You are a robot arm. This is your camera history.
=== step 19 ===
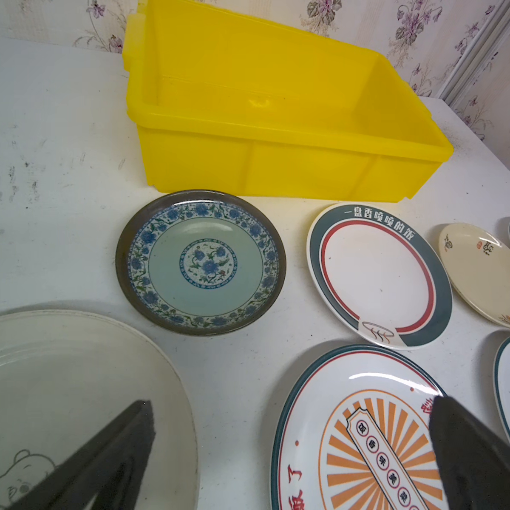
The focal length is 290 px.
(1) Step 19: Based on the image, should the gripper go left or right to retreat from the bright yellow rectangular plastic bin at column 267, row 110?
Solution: Right.
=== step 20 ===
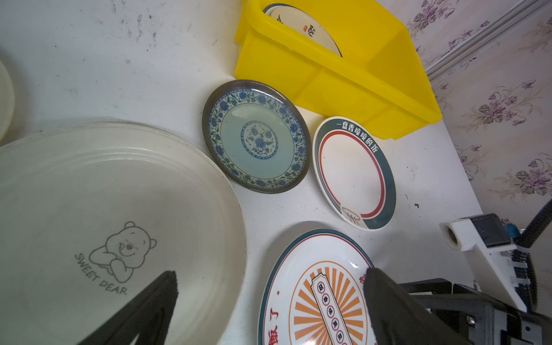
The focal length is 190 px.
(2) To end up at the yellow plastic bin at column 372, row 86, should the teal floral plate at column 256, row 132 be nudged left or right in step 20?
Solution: Right.
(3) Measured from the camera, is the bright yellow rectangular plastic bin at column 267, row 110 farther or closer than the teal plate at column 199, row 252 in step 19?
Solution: Farther.
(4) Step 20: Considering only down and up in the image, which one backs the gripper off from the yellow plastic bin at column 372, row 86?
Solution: Down.
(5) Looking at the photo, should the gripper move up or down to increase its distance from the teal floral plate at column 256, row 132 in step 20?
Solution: Down.
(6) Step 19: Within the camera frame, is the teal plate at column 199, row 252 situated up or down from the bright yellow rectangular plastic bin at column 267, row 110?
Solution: Down.
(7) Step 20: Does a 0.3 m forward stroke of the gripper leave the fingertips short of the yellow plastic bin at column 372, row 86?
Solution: No.
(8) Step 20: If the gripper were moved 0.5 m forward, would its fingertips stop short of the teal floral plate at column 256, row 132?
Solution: No.
